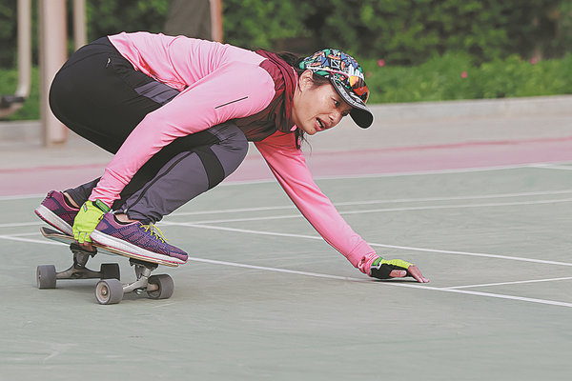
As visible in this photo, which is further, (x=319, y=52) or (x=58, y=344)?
(x=319, y=52)

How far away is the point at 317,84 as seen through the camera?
11.8m

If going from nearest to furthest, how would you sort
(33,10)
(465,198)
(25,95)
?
(465,198), (25,95), (33,10)

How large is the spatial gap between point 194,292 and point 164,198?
113 centimetres

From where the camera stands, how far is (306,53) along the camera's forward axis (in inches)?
1927

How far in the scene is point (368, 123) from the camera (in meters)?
12.1

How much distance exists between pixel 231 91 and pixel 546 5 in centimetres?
3921

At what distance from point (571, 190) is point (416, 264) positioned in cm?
745

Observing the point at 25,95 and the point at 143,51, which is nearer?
the point at 143,51

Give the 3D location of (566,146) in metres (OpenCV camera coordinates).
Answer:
(3.52, -0.56, 31.06)

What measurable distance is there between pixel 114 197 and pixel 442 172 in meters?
13.7

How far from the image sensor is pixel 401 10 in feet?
157

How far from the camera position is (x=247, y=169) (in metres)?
26.3

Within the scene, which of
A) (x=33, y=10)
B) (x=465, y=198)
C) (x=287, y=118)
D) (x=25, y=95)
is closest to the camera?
(x=287, y=118)

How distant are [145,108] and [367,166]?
15.2 m

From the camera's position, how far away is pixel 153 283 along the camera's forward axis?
11.9 metres

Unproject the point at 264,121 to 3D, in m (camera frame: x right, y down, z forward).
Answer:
(-0.10, -0.34, 12.08)

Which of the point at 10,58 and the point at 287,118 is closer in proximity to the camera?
the point at 287,118

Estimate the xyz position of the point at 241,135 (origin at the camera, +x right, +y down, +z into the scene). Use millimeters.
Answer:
(-212, -263, 11867)

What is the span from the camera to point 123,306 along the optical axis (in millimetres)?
11664

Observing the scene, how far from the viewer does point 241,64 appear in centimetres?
1168

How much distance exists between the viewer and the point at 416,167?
26.5 m

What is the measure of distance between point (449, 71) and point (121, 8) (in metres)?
6.24
